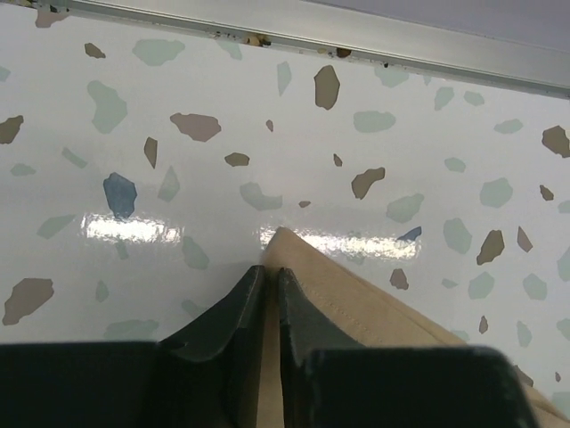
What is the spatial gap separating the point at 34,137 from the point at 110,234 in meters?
0.049

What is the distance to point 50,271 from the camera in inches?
5.44

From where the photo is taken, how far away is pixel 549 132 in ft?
0.594

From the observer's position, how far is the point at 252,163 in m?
0.153

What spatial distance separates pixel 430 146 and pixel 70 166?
161mm

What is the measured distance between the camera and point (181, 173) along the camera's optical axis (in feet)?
0.485

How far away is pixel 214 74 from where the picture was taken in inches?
5.95

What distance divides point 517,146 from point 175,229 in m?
0.173

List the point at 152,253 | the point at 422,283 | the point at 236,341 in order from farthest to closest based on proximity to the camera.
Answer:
the point at 422,283 → the point at 152,253 → the point at 236,341

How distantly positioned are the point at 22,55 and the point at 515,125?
0.228 metres

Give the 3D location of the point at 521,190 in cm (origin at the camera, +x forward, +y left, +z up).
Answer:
(17.7, -11.9, 1.4)

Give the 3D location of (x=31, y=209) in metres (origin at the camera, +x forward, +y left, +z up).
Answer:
(0.137, 0.104, 0.003)

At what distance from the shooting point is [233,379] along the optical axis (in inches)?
2.98

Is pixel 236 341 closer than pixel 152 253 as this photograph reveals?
Yes

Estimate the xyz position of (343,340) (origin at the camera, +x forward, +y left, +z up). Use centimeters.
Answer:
(7.8, -1.2, -2.8)

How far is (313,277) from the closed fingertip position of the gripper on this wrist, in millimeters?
19

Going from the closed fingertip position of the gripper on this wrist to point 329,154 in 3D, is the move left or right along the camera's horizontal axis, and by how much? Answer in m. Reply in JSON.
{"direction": "right", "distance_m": 0.026}

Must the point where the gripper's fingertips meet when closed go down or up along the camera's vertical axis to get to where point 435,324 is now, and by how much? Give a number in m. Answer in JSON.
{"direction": "down", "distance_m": 0.027}

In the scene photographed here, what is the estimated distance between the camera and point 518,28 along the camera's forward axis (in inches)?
7.01

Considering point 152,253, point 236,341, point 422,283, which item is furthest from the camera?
point 422,283

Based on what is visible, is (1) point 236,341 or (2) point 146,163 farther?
(2) point 146,163

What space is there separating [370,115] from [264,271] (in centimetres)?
8.8

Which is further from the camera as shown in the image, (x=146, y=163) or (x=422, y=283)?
(x=422, y=283)

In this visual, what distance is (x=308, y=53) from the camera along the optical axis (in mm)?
165

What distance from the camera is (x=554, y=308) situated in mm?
180

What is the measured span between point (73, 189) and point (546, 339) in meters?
0.237

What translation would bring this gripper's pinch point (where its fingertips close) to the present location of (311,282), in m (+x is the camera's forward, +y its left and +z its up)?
(0.006, -0.017, -0.004)
